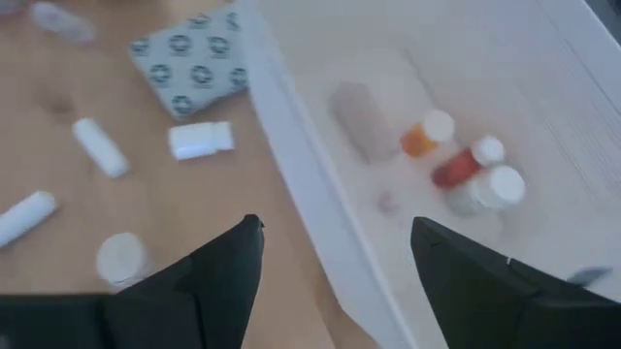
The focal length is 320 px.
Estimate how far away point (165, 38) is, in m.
0.395
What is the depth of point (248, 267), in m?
0.084
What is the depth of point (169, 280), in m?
0.062
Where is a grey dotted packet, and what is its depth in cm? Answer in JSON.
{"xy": [188, 58], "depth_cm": 39.5}
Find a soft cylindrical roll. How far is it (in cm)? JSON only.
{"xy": [100, 146], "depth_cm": 36.9}
